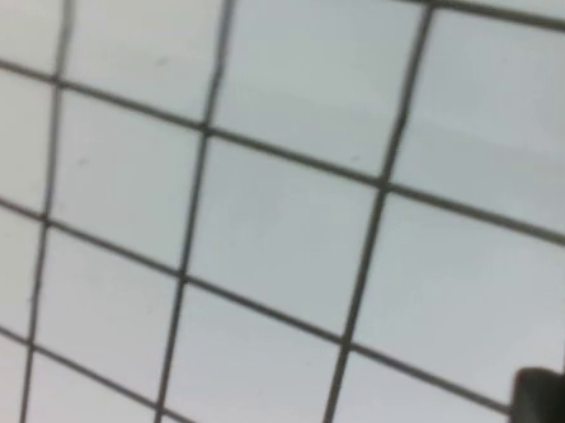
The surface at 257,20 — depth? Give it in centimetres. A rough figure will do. Maybe 22 centimetres.
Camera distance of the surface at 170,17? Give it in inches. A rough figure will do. About 9 inches.
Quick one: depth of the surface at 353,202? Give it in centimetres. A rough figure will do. The depth is 22 centimetres.
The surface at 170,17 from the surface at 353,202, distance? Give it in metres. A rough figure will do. Straight line: 0.08 metres.
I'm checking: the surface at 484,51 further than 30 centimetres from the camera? No.
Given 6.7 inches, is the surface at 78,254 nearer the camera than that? No.
